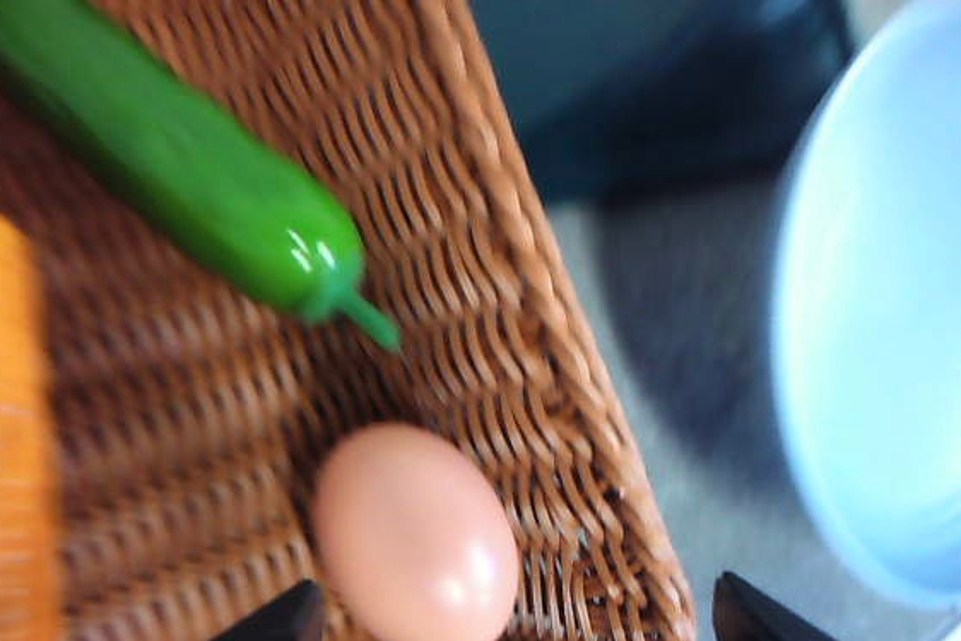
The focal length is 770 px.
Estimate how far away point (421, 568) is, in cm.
17.5
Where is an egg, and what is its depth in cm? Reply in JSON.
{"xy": [412, 542], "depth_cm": 17.6}
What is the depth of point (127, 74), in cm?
17.0
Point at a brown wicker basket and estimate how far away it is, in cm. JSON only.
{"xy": [544, 361], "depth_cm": 19.3}
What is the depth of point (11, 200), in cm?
17.7
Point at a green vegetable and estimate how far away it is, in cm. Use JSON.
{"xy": [182, 164], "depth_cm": 17.0}
